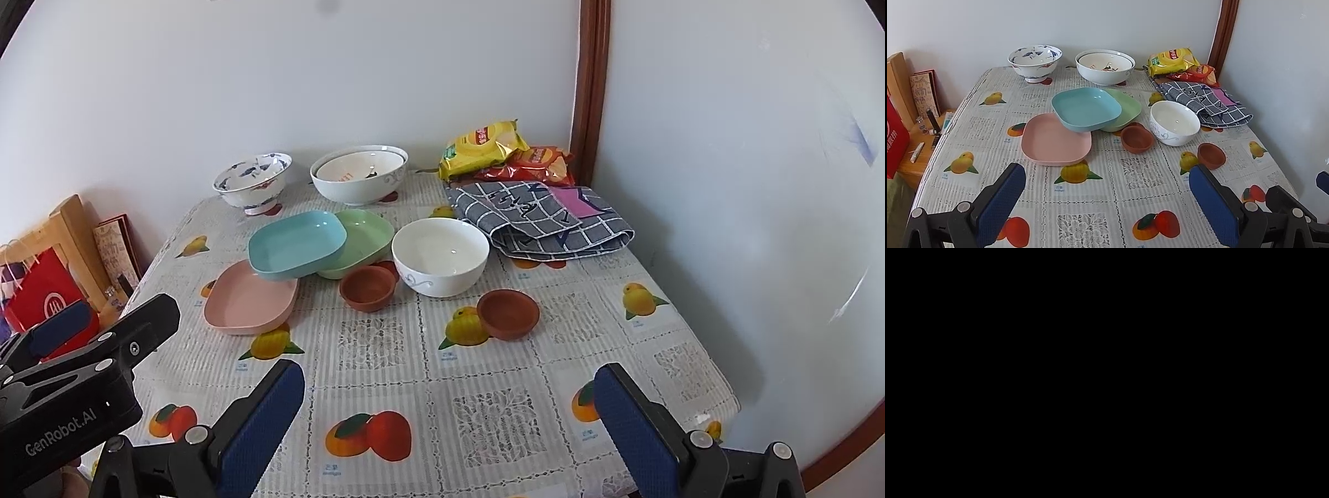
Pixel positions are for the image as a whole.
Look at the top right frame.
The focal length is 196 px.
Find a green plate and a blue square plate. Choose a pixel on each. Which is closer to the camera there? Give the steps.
Green plate: pixel (1127, 107), depth ≈ 51.1 cm
Blue square plate: pixel (1086, 107), depth ≈ 45.0 cm
Depths: 45.0 < 51.1
Answer: blue square plate
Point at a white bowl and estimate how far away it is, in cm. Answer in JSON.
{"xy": [1174, 122], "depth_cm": 46.9}
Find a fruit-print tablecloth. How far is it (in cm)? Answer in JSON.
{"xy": [1110, 206], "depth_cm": 30.3}
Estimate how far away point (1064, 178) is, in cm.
33.7
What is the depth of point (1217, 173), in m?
0.37
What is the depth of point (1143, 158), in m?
0.40
